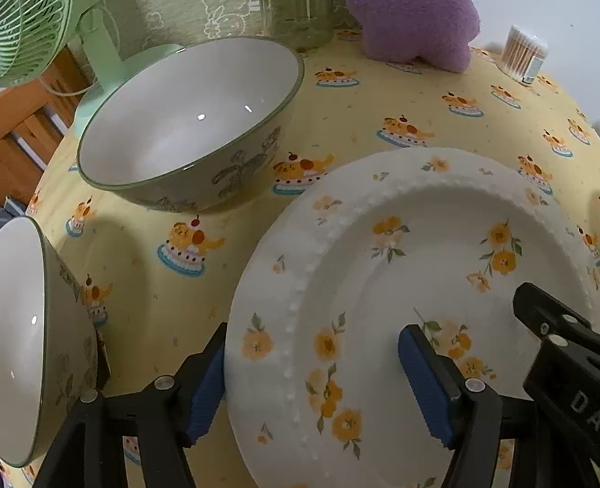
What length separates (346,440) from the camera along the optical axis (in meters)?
0.093

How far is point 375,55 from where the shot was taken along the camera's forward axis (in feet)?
0.750

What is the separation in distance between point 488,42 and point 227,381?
0.480 meters

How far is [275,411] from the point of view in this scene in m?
0.085

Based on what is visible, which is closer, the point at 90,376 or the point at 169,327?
the point at 90,376

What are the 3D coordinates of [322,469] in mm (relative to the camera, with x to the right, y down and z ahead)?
(7, 79, 75)

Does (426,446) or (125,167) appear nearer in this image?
(426,446)

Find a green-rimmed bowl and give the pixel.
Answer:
[9,341]

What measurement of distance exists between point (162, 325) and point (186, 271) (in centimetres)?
3.3

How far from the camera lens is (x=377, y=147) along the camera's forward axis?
0.175 m

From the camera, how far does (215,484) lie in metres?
0.095

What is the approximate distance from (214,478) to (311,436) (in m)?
0.067

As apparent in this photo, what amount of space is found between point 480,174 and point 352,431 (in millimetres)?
142

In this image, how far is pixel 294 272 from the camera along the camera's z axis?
10.8 cm

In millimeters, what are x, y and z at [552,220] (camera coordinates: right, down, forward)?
(143, -15, 111)

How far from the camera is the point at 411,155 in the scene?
0.430 ft

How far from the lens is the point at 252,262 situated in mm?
112

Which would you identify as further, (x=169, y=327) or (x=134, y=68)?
(x=134, y=68)
